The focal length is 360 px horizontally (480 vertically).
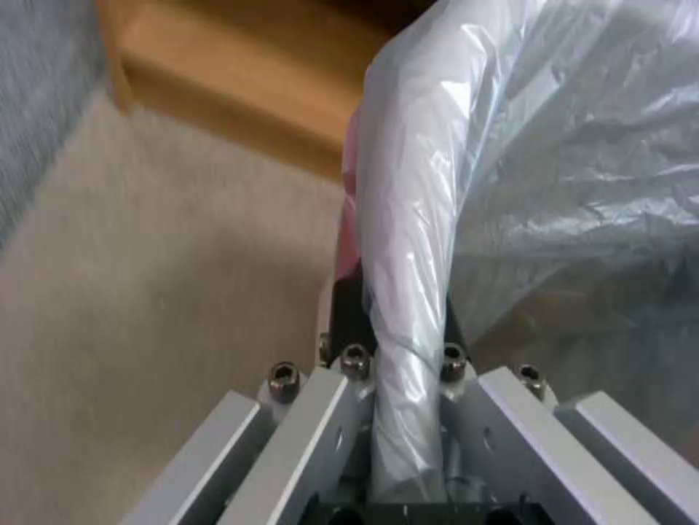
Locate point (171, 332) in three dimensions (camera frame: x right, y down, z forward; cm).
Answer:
(-17.0, 5.1, 34.0)

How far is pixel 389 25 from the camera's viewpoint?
542mm

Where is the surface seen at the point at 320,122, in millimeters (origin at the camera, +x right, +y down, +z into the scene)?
(-35, -121, 416)

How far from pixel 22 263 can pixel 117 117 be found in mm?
154

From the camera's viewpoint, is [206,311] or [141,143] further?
[141,143]

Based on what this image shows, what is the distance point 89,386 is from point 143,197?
0.155 metres

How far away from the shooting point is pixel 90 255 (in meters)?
0.344

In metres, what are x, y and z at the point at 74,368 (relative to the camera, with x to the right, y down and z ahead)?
(-0.235, 0.069, 0.304)

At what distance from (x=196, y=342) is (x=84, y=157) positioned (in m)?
0.199

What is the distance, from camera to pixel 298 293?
0.402 meters

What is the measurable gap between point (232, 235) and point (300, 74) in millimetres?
169

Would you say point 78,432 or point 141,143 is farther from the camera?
point 141,143

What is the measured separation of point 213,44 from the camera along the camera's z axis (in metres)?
0.407

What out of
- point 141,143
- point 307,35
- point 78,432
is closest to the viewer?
point 78,432

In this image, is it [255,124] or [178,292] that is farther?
[255,124]

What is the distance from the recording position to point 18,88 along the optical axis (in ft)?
1.264

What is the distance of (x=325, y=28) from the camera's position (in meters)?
0.485

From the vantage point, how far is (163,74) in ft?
1.242

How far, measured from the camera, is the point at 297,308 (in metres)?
0.394

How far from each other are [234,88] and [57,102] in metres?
0.197

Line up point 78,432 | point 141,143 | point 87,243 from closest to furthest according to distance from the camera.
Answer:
1. point 78,432
2. point 87,243
3. point 141,143

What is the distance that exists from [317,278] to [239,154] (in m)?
0.151

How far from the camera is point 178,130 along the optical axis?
16.74 inches
